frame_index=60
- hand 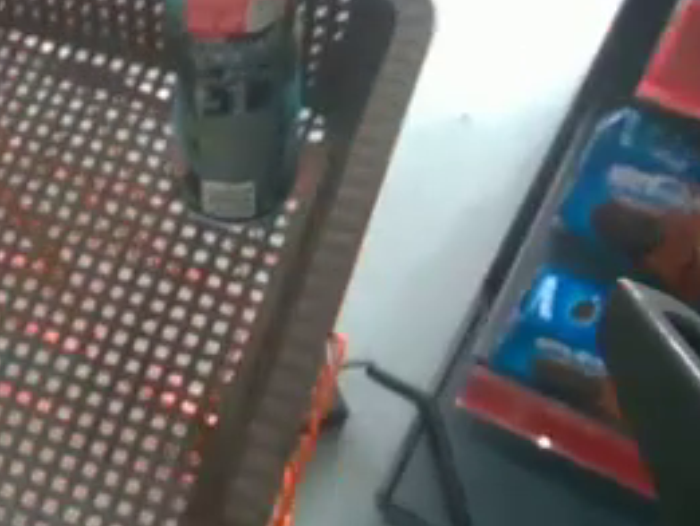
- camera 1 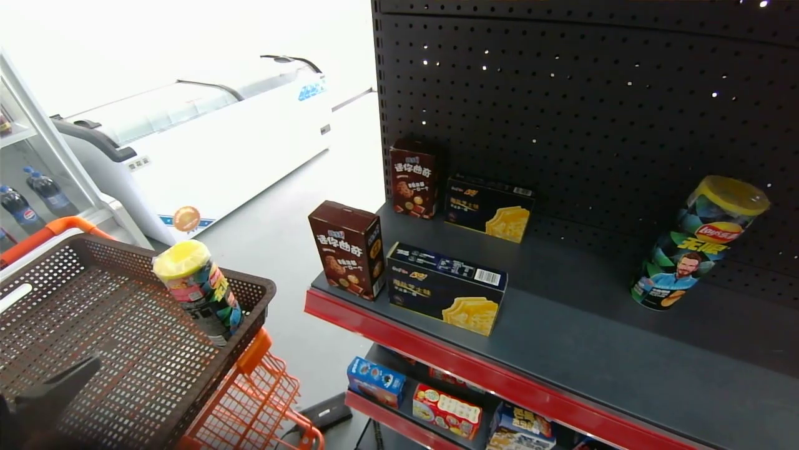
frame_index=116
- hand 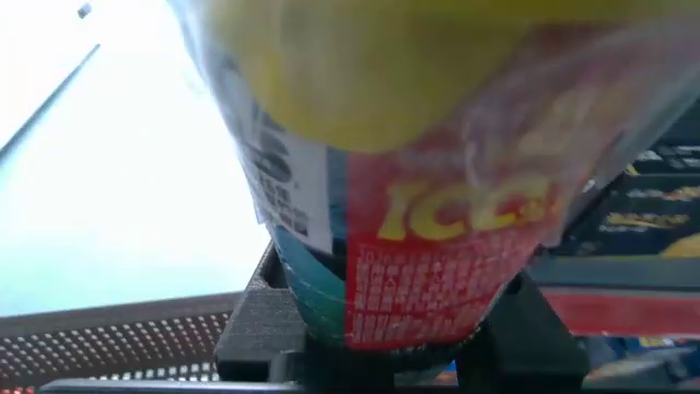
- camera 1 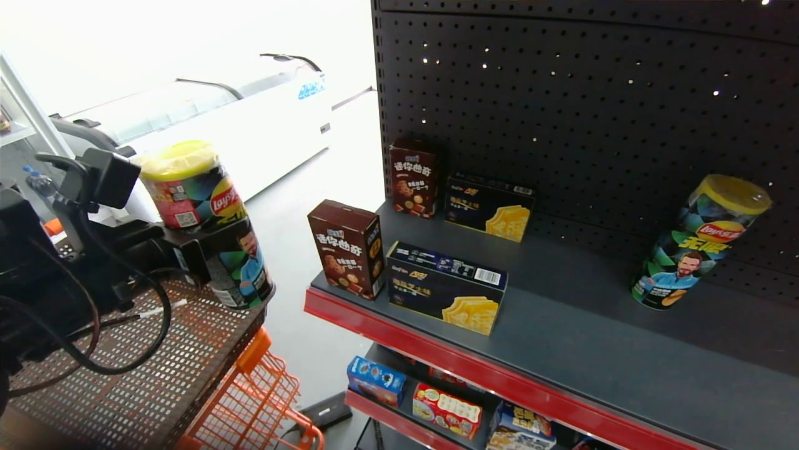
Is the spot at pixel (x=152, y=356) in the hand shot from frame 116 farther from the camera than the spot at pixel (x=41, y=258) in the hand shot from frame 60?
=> no
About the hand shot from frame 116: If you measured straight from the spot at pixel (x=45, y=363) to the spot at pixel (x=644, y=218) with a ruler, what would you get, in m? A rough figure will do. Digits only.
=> 0.51
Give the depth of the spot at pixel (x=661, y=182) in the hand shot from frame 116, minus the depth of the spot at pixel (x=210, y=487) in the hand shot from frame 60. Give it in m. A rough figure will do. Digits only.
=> -0.15
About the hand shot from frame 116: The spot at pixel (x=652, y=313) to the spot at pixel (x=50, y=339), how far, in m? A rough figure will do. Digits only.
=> 0.51
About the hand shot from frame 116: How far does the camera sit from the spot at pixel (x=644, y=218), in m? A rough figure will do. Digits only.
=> 0.26
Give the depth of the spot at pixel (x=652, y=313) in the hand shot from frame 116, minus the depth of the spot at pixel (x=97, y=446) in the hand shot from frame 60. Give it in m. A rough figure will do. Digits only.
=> -0.09
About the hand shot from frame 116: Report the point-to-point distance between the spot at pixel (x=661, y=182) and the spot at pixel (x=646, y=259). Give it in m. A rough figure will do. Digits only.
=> 0.10
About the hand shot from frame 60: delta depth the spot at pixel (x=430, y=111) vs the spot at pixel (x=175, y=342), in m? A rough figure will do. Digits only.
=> 0.96
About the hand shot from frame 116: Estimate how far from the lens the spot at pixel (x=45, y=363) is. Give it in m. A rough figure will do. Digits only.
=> 0.33
